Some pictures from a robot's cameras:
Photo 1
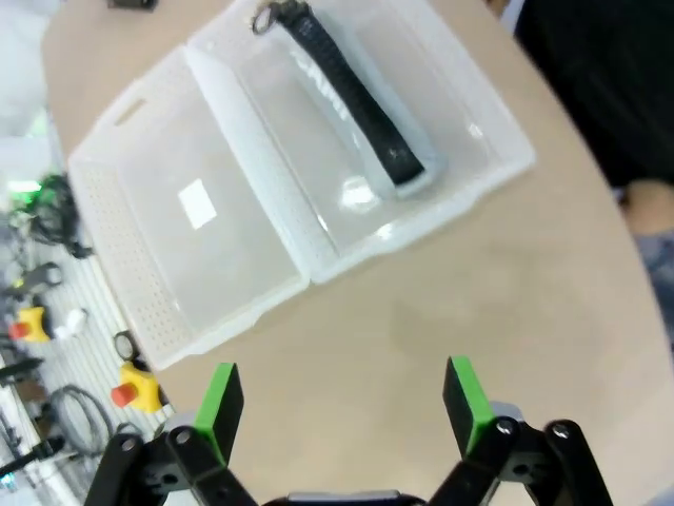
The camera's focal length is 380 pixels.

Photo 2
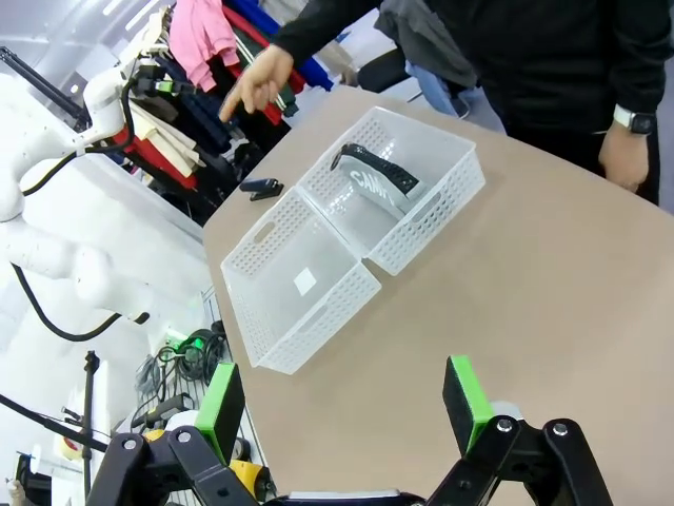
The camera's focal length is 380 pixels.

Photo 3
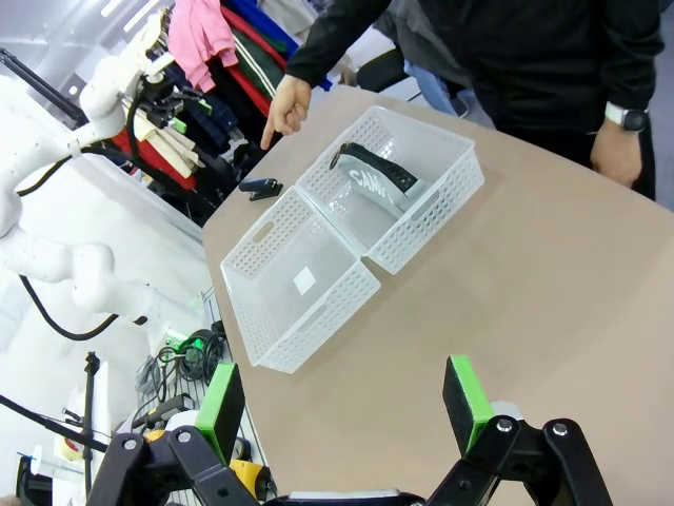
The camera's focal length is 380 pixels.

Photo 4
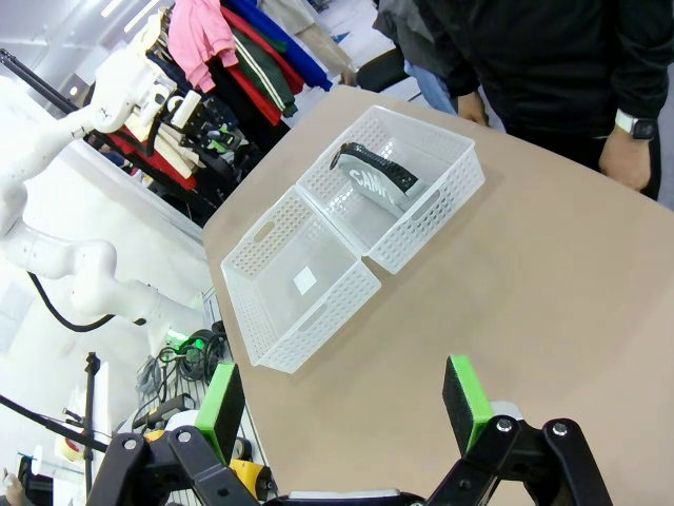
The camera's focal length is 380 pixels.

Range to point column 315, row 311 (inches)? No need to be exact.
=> approximately 20 inches
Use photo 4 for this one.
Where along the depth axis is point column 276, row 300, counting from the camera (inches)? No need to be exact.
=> approximately 27 inches
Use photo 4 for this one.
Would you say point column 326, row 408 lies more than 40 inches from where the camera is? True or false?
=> false
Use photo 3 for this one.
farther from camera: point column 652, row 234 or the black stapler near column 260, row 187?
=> the black stapler near column 260, row 187
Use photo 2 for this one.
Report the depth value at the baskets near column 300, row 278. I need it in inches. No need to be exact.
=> approximately 26 inches
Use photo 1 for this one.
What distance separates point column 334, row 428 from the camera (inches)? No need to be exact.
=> approximately 16 inches
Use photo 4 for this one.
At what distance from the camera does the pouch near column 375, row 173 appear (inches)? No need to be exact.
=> approximately 22 inches
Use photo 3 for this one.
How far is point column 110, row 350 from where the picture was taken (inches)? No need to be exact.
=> approximately 74 inches
